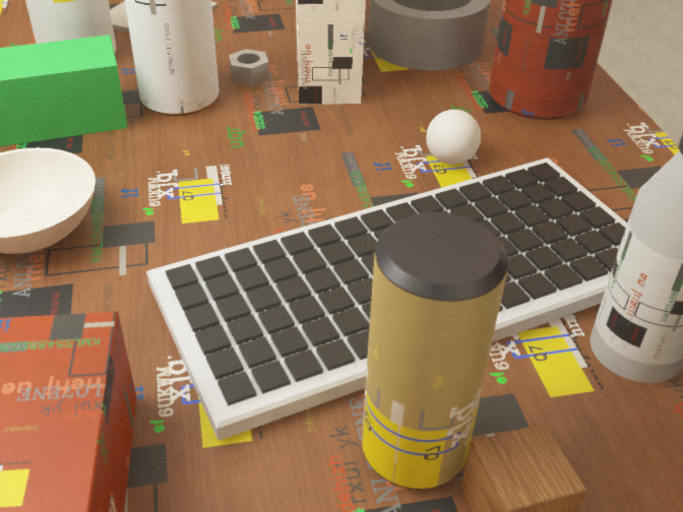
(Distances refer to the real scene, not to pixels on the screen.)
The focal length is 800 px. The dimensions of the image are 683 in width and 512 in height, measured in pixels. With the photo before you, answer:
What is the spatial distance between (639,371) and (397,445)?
0.157 metres

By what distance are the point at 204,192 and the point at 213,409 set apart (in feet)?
0.685

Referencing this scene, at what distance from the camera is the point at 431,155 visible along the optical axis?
0.611 m

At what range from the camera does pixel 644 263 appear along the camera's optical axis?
15.83 inches

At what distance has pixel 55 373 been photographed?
1.155 ft

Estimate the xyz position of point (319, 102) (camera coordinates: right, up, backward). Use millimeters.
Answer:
(-18, 128, -664)

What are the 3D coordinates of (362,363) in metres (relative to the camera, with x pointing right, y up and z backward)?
(0.011, -0.058, -0.431)

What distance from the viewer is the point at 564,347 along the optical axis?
46.3cm

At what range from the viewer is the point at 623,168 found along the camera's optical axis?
604mm

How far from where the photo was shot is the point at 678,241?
0.384m

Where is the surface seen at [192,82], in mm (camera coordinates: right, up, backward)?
(-118, 138, -629)

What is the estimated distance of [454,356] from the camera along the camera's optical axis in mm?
324

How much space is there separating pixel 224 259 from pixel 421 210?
13.5 cm

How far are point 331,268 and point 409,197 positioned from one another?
9.1cm

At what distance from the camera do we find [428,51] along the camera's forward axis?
70.3 centimetres

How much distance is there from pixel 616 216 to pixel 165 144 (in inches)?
13.14

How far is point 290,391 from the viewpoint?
415mm

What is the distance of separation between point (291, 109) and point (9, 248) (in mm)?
266
